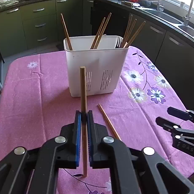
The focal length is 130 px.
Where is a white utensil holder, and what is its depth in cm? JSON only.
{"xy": [94, 69], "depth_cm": 29.6}
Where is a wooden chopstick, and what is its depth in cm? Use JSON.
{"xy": [83, 90], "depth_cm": 11.9}
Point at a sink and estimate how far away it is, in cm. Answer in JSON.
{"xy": [179, 29], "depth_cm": 68.4}
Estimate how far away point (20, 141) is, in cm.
26.7
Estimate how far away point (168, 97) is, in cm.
36.9
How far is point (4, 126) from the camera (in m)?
0.29
